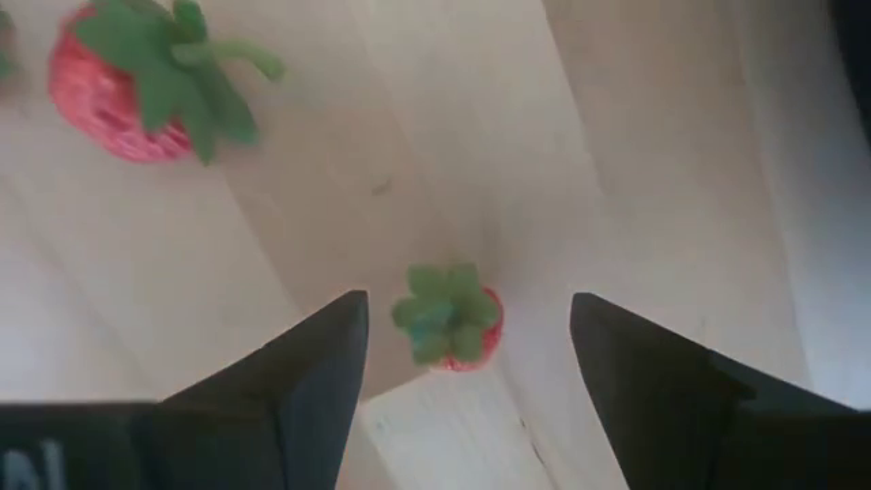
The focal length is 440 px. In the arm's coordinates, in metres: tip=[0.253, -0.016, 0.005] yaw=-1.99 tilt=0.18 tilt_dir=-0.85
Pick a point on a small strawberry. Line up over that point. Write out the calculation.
Small strawberry: at (452, 316)
Going straight down, the gripper lands at: (474, 312)
Error right in the image ~ -0.005 m
Error up in the image ~ -0.002 m
Image right, in the arm's axes = (cos(yaw), sin(yaw)) = (cos(-1.99), sin(-1.99)) = (-0.407, -0.913)
Image up, in the arm's axes = (-sin(yaw), cos(yaw)) = (0.913, -0.407)
Move = error right * image right + error up * image up = -0.005 * (-0.407, -0.913) + (-0.002) * (0.913, -0.407) = (0.000, 0.005) m
New position = tip + move = (0.253, -0.016) + (0.000, 0.005) = (0.253, -0.011) m
Length of the move = sqrt(0.000**2 + 0.005**2) = 0.005 m
Lined up before the move (within 0.02 m)? 0.005 < 0.02, so yes
